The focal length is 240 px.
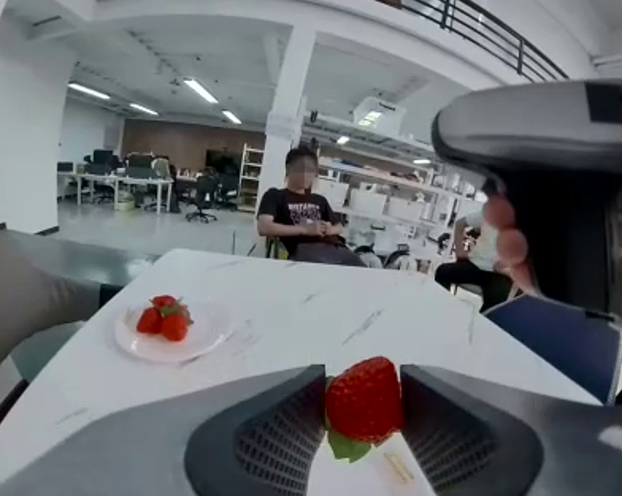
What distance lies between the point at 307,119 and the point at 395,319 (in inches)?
89.04

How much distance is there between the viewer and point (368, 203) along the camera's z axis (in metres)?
2.38

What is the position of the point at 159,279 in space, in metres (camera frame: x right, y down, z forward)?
(-0.285, 0.057, 0.431)

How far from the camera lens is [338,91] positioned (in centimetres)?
358.6

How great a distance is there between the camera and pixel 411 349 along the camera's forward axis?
313 mm

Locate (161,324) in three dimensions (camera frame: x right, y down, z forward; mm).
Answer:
(-185, 90, 274)

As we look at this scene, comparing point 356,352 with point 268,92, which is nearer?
point 356,352

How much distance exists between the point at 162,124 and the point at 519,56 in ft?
24.69

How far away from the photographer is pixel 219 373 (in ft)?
0.81

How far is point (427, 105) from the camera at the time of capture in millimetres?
3178

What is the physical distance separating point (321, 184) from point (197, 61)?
312.1cm

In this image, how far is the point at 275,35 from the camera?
2090 mm

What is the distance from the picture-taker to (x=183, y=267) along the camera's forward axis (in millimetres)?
502

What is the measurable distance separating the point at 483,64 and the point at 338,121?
1.77 m

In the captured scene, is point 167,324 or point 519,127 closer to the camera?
point 519,127

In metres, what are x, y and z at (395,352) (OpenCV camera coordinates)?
(0.115, 0.150, 0.306)

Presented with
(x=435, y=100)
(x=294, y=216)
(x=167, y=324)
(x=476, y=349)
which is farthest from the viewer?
(x=435, y=100)

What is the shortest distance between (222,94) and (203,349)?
18.944ft

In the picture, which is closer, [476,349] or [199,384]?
[199,384]

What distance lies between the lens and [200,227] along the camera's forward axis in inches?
181.07

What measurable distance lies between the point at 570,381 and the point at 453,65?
113.76 inches

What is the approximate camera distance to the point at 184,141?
227.55 inches

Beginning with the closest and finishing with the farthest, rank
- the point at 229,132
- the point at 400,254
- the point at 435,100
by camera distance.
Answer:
1. the point at 400,254
2. the point at 435,100
3. the point at 229,132
